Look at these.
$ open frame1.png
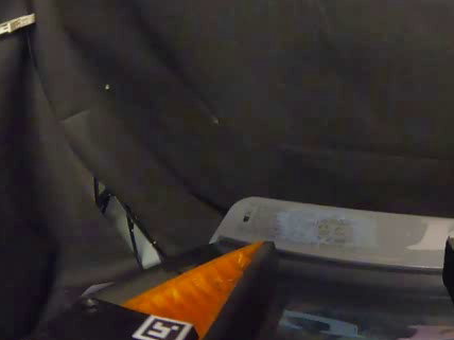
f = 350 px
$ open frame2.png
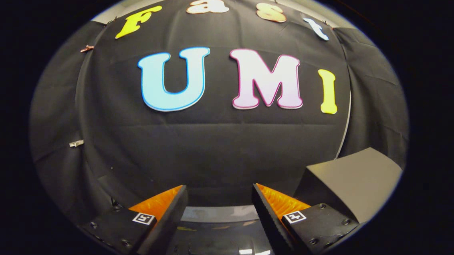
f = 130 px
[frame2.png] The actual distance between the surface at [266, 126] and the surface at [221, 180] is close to 38.8 centimetres.
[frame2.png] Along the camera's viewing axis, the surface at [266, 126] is 58.9 centimetres out.
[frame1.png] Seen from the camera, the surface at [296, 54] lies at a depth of 53.6 centimetres.
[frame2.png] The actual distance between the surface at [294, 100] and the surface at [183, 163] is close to 64.4 centimetres.
